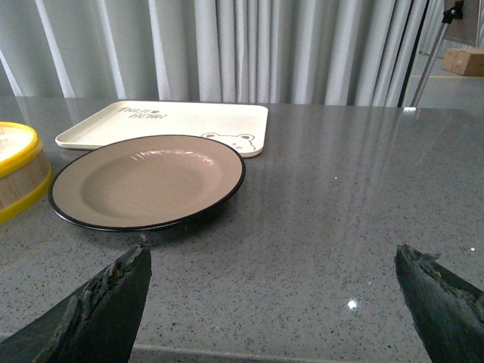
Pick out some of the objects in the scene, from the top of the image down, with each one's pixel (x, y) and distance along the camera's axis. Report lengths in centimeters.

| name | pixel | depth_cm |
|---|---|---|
| white curtain | [341, 52] | 71.9 |
| white rectangular tray | [242, 128] | 62.7 |
| yellow round container | [26, 173] | 37.3 |
| brown plate | [159, 181] | 39.6 |

